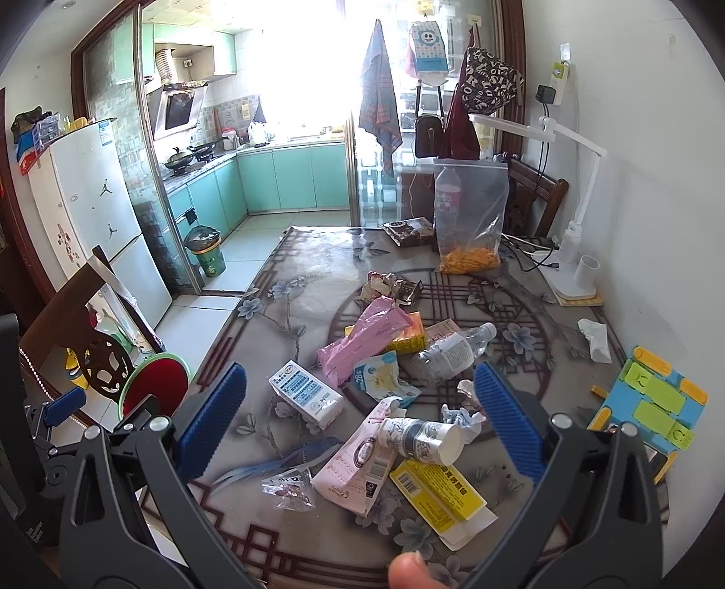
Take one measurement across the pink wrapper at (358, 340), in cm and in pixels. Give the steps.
Real span ≈ 15.9 cm
Edge pixels: (322, 371), (398, 307)
Span in the image = √((398 - 322)² + (371 - 307)²) = 99 px
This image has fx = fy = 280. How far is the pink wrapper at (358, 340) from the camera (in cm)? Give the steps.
Depth = focal length · real span / span in the image = 280 · 15.9 / 99 = 45.0 cm
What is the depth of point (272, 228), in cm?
264.0
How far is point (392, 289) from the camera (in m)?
0.545
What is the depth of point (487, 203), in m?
0.591
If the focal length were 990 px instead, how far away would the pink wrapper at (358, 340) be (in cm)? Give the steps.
Depth = focal length · real span / span in the image = 990 · 15.9 / 99 = 159.0 cm
